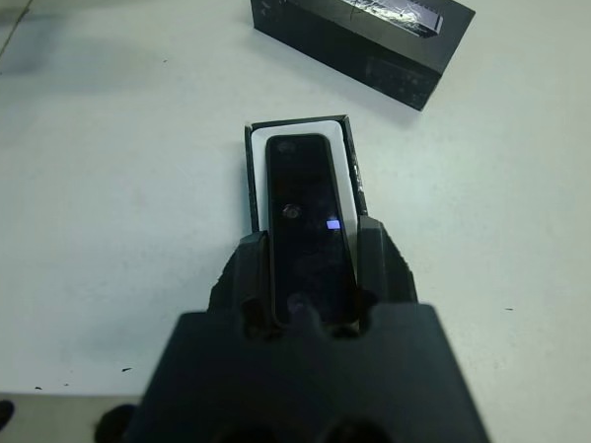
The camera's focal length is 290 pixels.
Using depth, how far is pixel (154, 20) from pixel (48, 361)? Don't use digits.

Twenty centimetres

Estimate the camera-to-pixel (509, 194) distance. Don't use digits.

Sixteen centimetres

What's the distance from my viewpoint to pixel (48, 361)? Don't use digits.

Thirteen centimetres

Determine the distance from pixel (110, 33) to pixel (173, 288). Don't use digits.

Seventeen centimetres

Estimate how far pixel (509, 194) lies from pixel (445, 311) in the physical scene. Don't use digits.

Eight centimetres

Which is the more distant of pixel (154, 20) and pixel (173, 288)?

Pixel (154, 20)

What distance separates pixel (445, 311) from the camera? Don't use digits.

Fourteen centimetres

